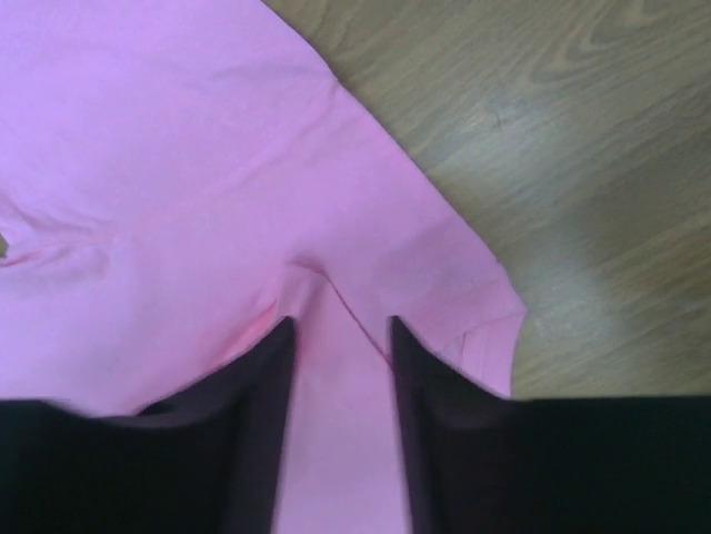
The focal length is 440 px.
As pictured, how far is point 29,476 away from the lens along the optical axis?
35mm

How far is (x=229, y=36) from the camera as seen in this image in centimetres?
20.8

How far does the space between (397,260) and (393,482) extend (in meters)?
0.119

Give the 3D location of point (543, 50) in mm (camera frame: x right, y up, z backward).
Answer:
(80, 95, -187)

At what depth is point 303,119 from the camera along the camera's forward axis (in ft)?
0.684

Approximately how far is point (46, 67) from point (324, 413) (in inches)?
9.19

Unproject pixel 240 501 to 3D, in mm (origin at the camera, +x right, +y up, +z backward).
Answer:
(-22, -43, -79)

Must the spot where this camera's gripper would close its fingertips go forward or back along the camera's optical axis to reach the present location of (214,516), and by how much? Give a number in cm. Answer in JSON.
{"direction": "back", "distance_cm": 8.0}

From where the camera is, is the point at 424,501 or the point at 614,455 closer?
the point at 614,455

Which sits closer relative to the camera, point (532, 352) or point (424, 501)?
point (424, 501)

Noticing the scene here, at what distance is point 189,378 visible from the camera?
24.2 cm

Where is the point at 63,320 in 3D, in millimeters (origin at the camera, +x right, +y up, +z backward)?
(-171, -30, -250)

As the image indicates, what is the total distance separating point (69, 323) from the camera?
0.249 meters

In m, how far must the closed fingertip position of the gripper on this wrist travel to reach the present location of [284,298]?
0.083

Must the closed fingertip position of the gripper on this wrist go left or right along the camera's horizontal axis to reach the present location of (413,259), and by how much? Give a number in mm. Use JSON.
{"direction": "right", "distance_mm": 33}

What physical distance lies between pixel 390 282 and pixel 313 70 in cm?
10.6

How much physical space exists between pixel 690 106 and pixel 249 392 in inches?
8.25

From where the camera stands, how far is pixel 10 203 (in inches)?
9.51

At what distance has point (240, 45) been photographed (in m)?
0.208

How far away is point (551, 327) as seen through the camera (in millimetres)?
206

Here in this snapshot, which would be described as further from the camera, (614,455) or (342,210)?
(342,210)

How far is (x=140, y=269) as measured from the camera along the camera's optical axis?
236 mm

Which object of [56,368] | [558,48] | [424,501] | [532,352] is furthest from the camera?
[56,368]

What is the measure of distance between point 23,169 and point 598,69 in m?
0.294

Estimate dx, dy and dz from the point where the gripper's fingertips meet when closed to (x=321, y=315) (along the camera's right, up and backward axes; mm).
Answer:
(-13, -4, -74)

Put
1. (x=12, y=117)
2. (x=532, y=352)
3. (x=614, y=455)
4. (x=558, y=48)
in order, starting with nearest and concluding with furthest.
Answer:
(x=614, y=455)
(x=558, y=48)
(x=532, y=352)
(x=12, y=117)

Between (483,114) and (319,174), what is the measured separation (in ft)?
0.265
